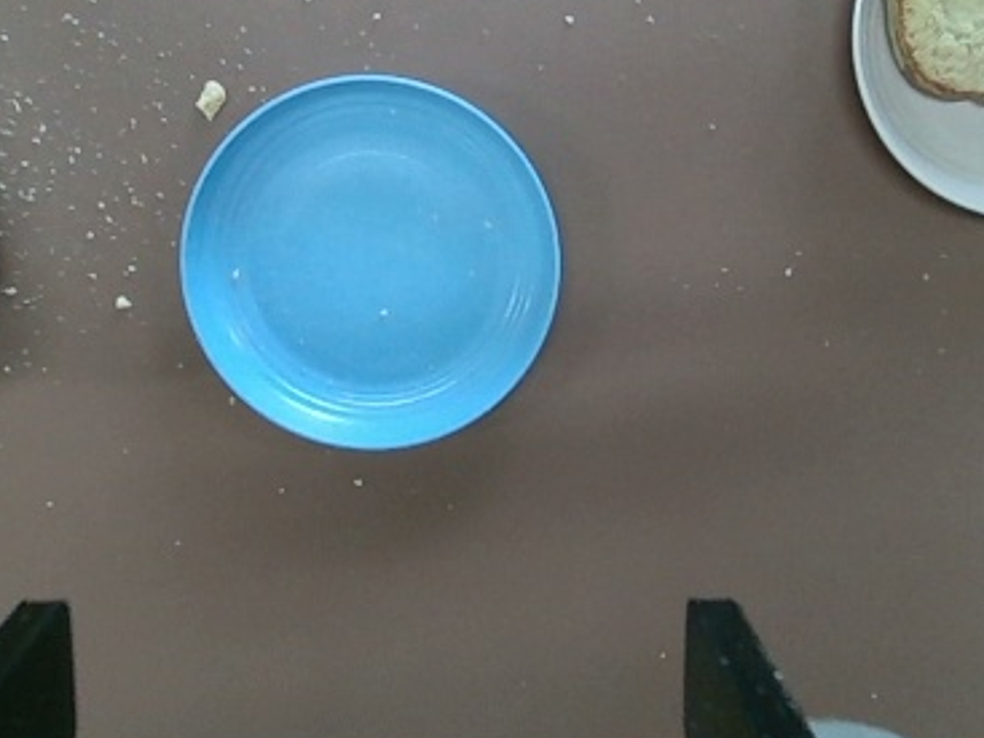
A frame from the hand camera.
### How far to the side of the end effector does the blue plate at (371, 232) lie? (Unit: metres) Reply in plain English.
Measured sideways from the fingers, the position of the blue plate at (371, 232) is 0.032 metres left.

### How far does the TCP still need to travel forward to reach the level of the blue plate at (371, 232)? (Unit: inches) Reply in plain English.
Along the gripper's pointing direction, the blue plate at (371, 232) lies ahead of the fingertips by 15.7 inches.

